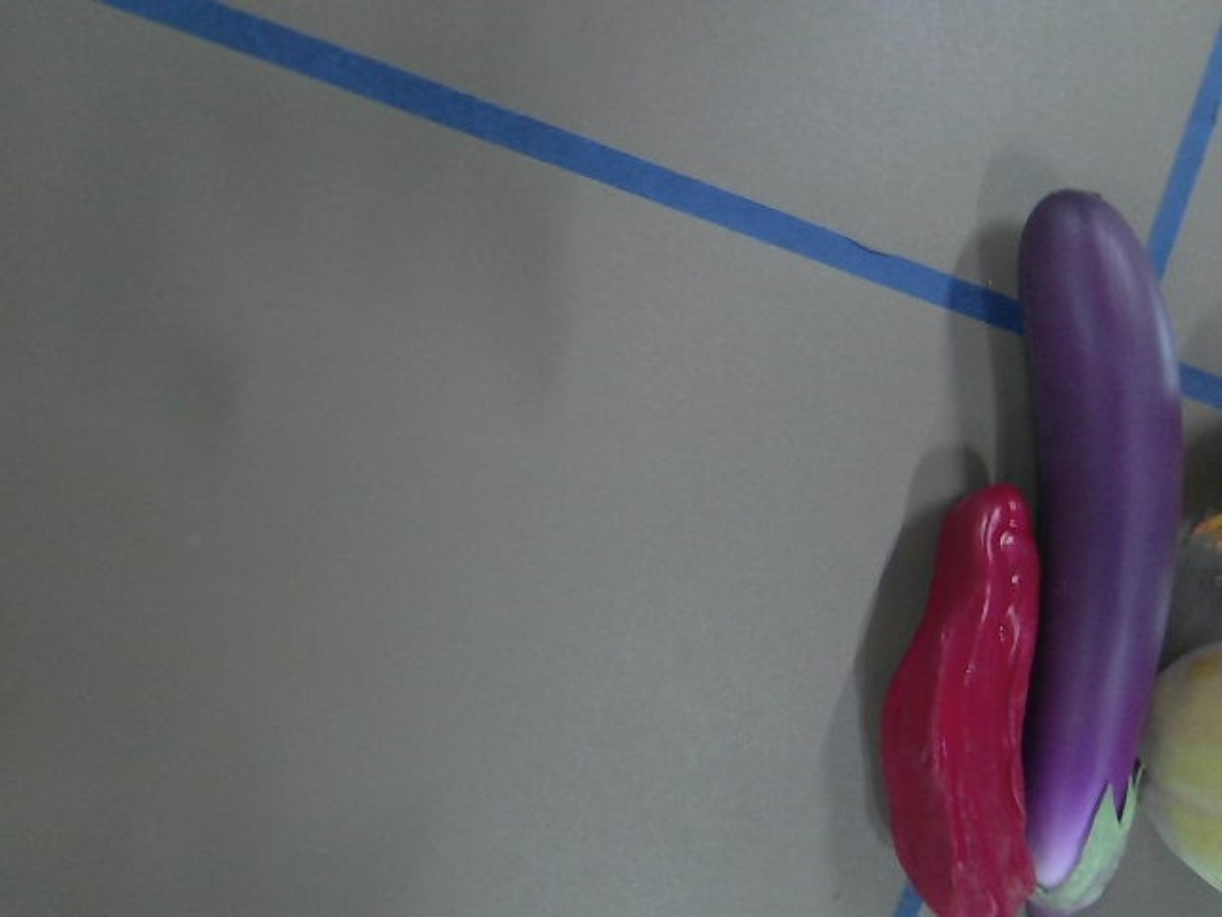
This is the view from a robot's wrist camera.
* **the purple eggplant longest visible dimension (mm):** 213
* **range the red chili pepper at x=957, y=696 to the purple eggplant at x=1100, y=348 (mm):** 110
